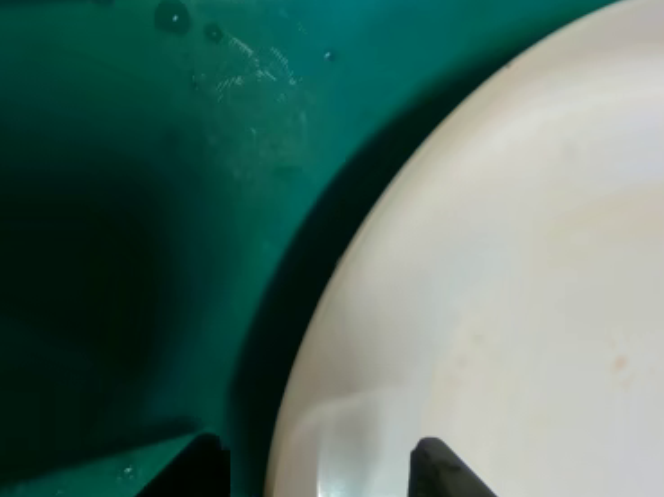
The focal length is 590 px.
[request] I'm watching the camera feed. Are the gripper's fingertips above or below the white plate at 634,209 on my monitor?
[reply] below
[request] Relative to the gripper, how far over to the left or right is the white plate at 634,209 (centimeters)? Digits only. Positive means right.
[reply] 6.3
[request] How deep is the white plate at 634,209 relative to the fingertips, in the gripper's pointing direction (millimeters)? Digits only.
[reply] 37
